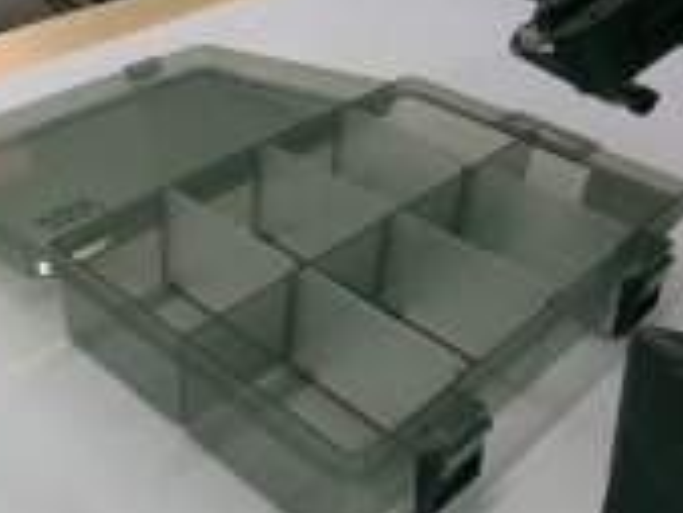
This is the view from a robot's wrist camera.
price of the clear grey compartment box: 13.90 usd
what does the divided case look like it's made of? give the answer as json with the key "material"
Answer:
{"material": "plastic"}
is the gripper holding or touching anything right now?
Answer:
no, nothing
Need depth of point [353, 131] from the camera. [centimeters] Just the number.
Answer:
36.5
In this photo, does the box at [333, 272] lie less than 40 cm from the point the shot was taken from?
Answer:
Yes.
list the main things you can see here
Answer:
open divided plastic box, black gripper parts, white surface
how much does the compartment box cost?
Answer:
13.90 usd
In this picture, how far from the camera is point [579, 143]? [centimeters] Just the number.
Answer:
36.9
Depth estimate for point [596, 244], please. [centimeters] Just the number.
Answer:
31.5
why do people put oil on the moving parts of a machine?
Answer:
oil cuts down friction so the parts move smoothly and wear out more slowly.
